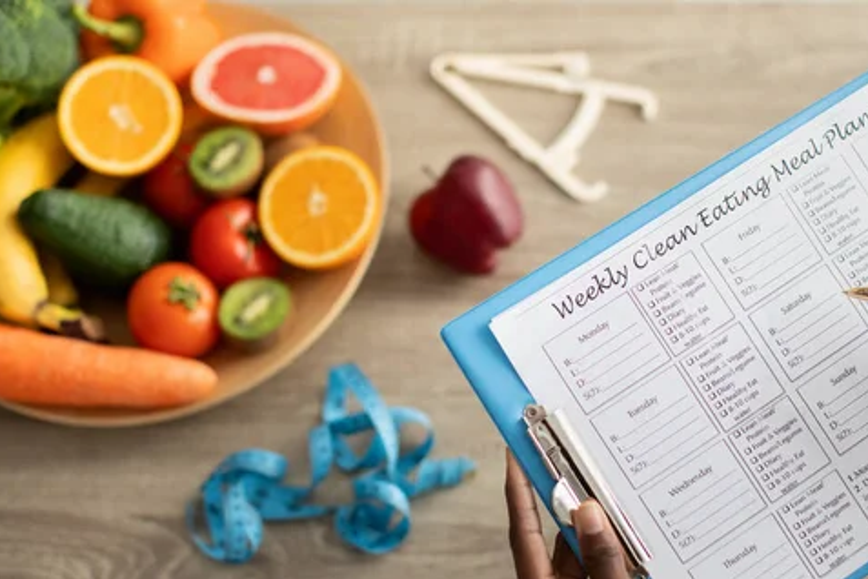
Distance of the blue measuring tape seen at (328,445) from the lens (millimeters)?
1030
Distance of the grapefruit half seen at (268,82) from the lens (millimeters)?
1068
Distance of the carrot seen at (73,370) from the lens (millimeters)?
1023
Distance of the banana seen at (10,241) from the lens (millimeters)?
1034
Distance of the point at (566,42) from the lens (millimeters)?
1134
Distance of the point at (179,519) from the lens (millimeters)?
1030
